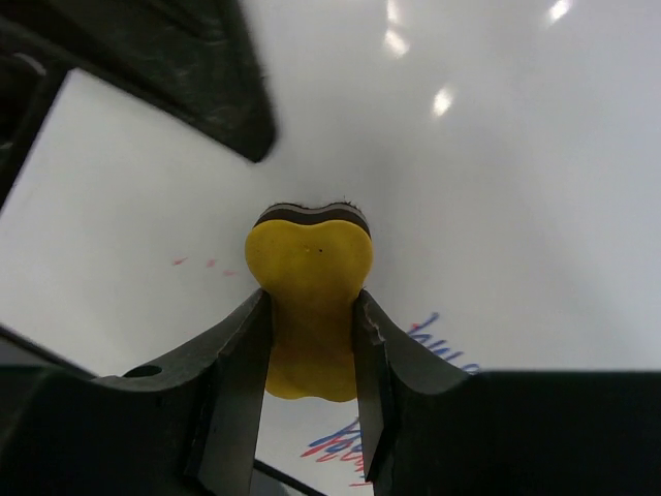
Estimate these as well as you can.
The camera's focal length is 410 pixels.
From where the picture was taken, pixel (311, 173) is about 13.7 cm away.
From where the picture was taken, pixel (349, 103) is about 12.8 cm away.
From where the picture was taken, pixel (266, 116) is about 11.8 cm away.
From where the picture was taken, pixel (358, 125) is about 13.1 cm away.
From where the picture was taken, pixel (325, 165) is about 13.6 cm away.
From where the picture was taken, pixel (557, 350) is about 17.6 cm away.
